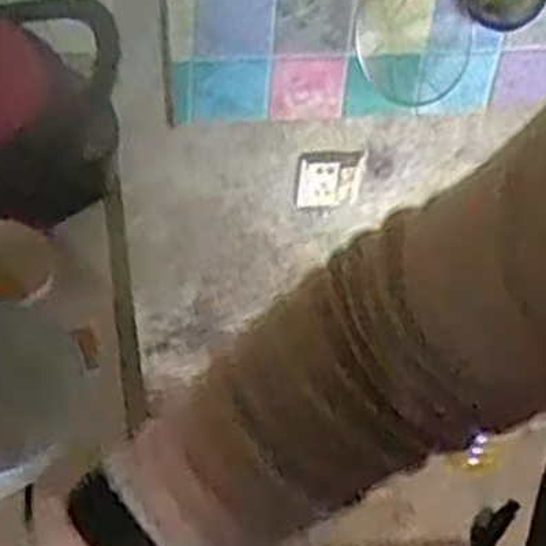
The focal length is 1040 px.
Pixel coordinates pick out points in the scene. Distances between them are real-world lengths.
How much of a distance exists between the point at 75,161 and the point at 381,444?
2.076ft

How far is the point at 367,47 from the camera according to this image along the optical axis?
4.043 ft

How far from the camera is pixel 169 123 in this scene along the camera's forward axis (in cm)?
123.2

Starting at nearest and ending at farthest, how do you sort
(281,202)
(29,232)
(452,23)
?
1. (29,232)
2. (452,23)
3. (281,202)

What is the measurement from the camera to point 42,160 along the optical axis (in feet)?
3.17

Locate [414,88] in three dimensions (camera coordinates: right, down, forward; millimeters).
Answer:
(172, -227, 1282)

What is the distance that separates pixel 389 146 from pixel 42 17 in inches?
20.78

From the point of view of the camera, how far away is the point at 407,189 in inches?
56.46

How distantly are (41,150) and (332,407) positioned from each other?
0.60 meters

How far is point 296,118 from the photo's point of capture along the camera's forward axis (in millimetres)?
1288

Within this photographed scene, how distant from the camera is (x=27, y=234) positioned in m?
0.89

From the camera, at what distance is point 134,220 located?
4.398 ft

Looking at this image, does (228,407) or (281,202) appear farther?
(281,202)

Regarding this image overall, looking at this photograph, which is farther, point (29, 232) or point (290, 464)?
point (29, 232)

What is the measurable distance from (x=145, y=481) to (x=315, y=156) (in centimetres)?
95.8

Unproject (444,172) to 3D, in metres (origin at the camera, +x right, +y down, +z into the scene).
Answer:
(0.233, -0.138, 1.439)

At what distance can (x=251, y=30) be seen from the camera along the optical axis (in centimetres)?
122.0

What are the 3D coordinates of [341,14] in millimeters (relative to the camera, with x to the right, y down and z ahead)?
(80, -302, 1210)

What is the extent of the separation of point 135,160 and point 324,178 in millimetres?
262

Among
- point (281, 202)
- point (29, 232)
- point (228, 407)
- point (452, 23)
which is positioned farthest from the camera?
point (281, 202)

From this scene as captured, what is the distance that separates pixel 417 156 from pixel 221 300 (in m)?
0.36

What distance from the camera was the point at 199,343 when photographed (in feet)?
5.23

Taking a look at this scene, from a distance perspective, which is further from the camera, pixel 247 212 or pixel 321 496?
pixel 247 212
